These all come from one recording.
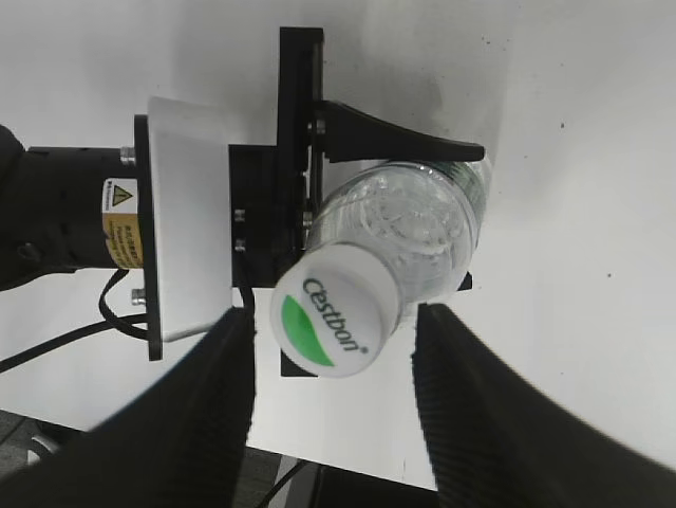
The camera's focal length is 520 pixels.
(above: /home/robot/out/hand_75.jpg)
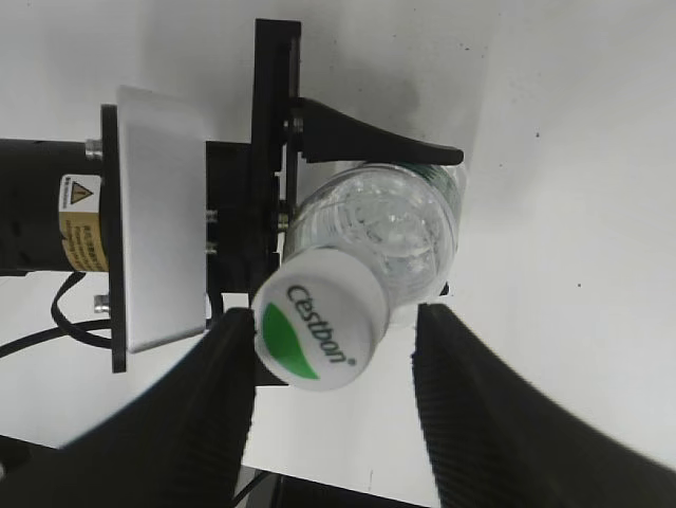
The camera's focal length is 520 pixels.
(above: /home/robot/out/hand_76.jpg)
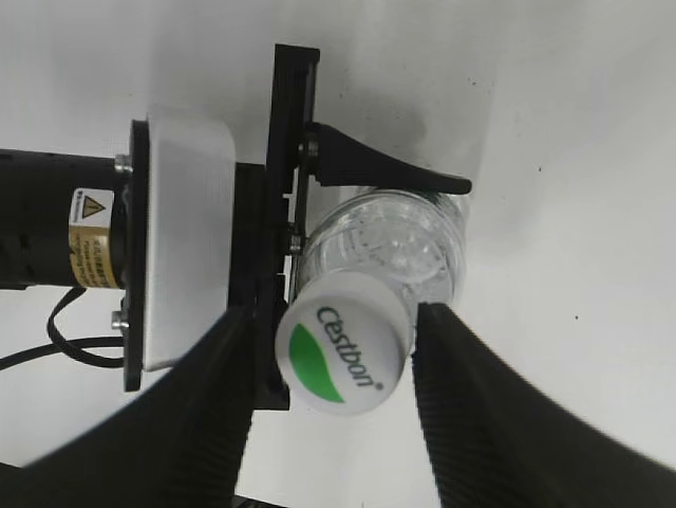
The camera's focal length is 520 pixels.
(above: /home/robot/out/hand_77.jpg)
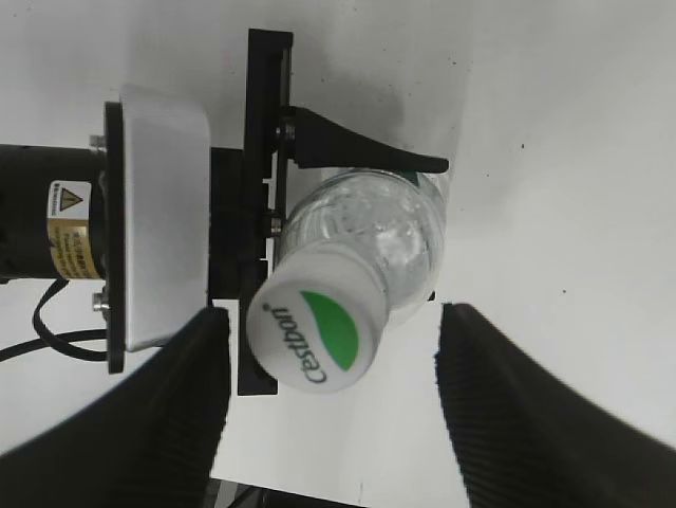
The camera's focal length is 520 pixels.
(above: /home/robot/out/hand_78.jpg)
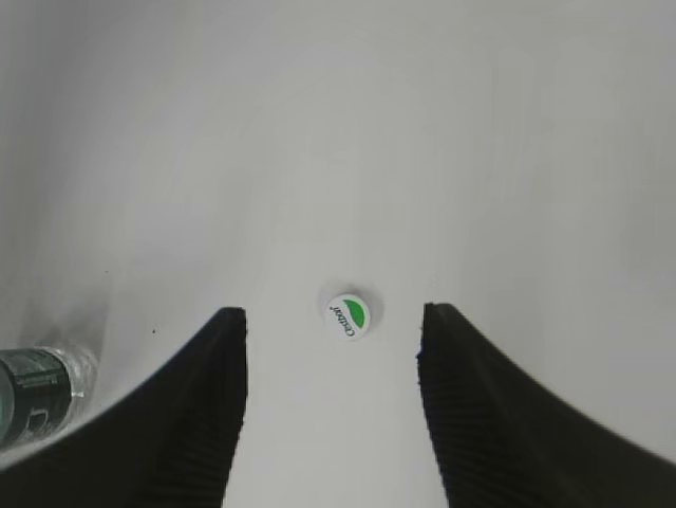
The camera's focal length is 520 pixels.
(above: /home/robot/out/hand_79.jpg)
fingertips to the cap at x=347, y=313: 22 cm
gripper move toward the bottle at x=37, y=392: Left 17 cm; down 13 cm; forward 14 cm
